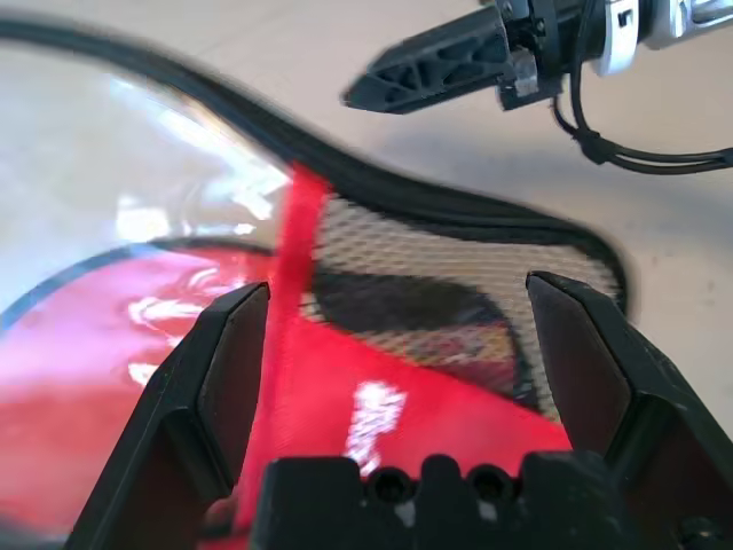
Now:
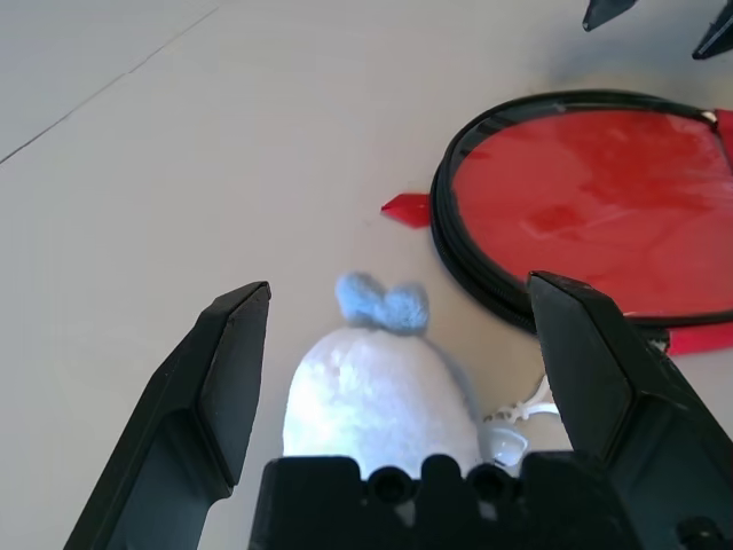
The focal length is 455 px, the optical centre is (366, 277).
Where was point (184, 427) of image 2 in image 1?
on the gripper
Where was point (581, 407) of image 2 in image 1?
on the gripper
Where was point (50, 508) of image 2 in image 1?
out of view
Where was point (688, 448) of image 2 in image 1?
on the gripper
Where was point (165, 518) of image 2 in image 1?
on the gripper
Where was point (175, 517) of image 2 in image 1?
on the gripper
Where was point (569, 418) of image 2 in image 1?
on the gripper
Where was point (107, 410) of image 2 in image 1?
out of view
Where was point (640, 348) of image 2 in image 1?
on the gripper
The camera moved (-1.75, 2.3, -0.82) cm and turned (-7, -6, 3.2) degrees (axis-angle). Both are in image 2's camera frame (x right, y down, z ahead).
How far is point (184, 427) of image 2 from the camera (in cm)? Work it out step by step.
Match in image 1: it moves with the camera, so can't triangulate
Depth by eye ≈ 7.8 cm
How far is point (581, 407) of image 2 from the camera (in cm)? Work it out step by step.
Match in image 1: it moves with the camera, so can't triangulate
Depth by eye ≈ 9.3 cm
